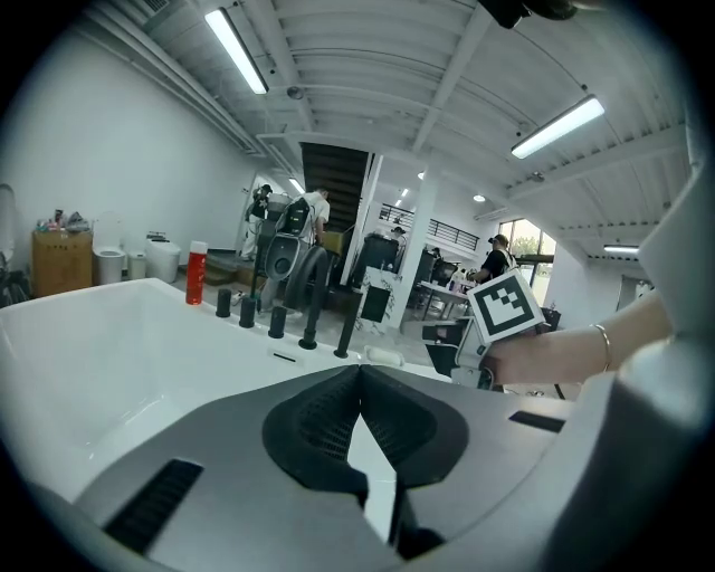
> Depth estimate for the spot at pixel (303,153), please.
Approximately 10.1 feet.
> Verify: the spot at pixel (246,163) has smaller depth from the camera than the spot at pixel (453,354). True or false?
False.
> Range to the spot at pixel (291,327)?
Approximately 6.0 feet.
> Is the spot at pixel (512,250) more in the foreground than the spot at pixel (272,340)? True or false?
False.
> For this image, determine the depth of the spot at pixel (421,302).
Approximately 10.4 feet.
